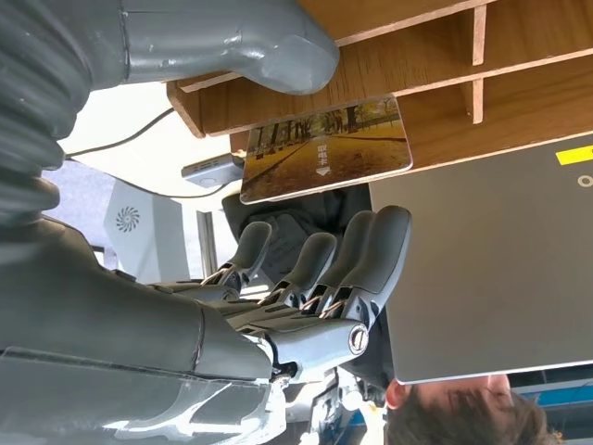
Operator: Depth ordering question: the spot at <488, 218> in front of the key card near <326, 148> relative to the camera? Reply YES or NO.
Robot: NO
Operator: Are the camera and the spot at <499, 228> separated by more than 53 centimetres? Reply YES or NO.
Robot: NO
Operator: How far away from the viewer does the tray near <533, 84> sit?
Robot: Roughly 14.8 centimetres.
